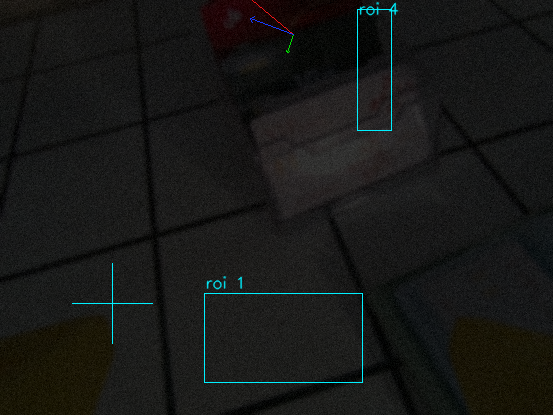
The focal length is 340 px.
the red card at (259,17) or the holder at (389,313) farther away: red card
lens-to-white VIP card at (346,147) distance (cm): 17.8
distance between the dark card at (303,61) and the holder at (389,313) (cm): 13.7
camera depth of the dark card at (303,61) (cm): 18.6
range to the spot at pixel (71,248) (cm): 20.0
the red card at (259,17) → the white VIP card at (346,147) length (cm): 8.7
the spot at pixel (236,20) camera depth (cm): 18.5
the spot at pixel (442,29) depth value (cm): 27.2
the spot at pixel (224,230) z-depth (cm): 19.6
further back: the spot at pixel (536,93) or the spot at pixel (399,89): spot at pixel (536,93)
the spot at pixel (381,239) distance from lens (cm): 18.2
